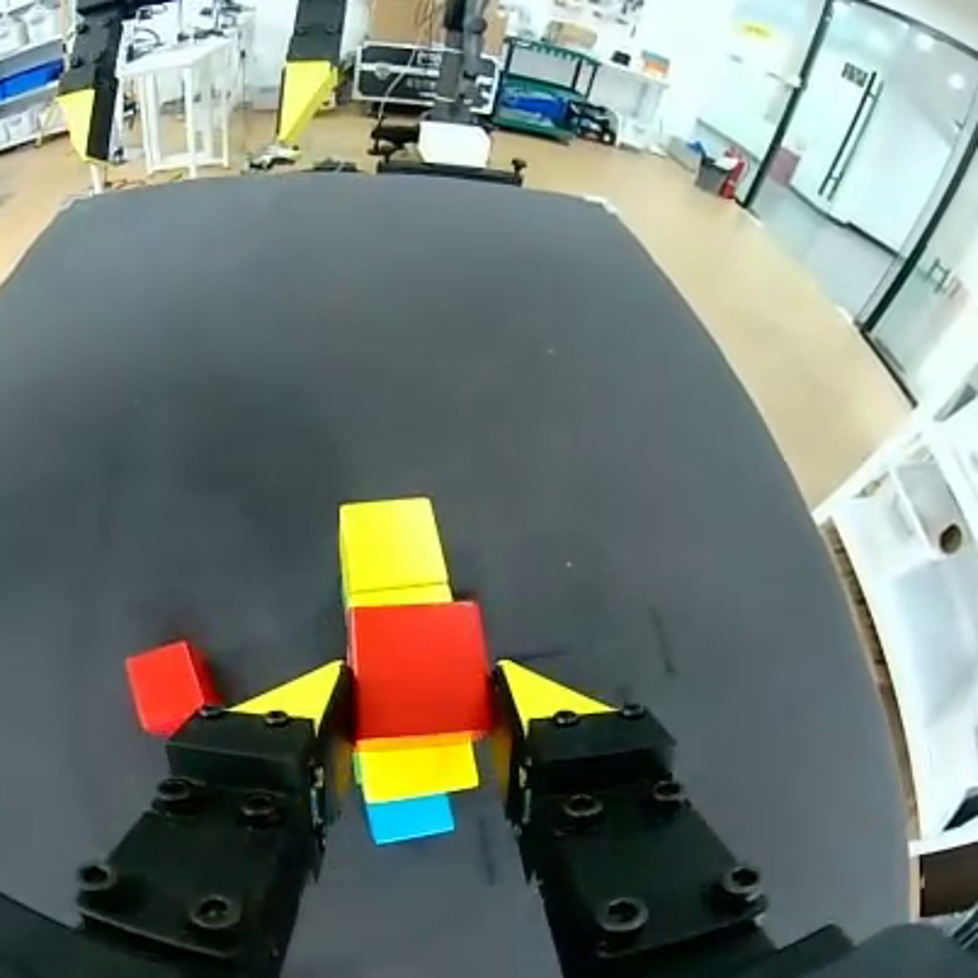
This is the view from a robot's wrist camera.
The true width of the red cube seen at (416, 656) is 3 centimeters.
